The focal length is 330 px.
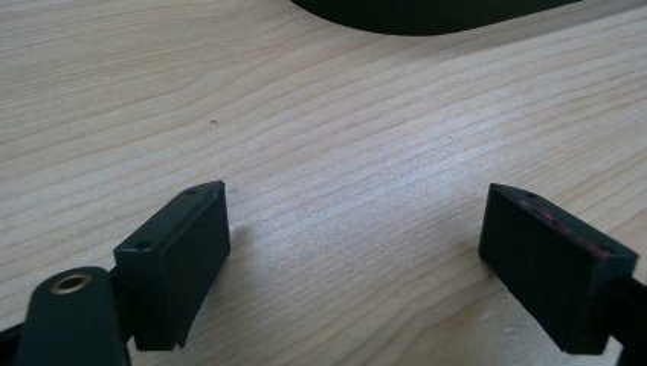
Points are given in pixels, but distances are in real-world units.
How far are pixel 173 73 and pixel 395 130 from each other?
96 millimetres

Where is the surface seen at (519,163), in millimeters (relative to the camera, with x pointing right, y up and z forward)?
(72, 7, 122)

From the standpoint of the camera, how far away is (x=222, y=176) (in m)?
0.118

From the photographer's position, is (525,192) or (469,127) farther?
(469,127)

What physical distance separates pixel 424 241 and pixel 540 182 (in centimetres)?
5.0

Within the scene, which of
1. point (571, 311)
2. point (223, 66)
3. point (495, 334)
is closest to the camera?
point (571, 311)

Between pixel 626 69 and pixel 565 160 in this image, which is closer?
pixel 565 160

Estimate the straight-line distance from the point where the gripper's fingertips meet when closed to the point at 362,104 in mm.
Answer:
45

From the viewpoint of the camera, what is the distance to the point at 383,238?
108 mm

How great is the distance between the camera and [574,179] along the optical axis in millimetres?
119

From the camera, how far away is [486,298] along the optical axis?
0.100m

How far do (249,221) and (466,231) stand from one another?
0.072m

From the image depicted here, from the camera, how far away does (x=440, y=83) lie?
0.140 m

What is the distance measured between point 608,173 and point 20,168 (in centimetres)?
21.3

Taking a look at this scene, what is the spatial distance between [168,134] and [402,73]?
98mm

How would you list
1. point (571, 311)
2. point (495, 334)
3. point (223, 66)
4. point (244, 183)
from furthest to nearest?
point (223, 66), point (244, 183), point (495, 334), point (571, 311)

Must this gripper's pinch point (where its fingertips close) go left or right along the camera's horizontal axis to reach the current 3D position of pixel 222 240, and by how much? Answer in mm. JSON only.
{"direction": "left", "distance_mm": 37}

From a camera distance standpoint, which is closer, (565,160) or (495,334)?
(495,334)

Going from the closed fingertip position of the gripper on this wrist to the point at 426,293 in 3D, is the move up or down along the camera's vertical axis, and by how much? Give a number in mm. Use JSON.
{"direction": "down", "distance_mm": 26}

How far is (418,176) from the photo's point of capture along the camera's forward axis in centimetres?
11.9

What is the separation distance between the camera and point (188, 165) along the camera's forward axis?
120 mm

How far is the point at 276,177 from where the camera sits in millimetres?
118

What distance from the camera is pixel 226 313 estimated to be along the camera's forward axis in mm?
97

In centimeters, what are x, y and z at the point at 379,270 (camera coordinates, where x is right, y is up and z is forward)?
(1.7, -2.7, 10.4)

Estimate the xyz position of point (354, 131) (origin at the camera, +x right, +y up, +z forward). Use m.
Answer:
(0.012, 0.020, 0.128)

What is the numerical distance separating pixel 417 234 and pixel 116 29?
16.0 centimetres

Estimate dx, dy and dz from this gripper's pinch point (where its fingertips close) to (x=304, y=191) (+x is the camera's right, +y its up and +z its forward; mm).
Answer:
(-16, 5, 2)
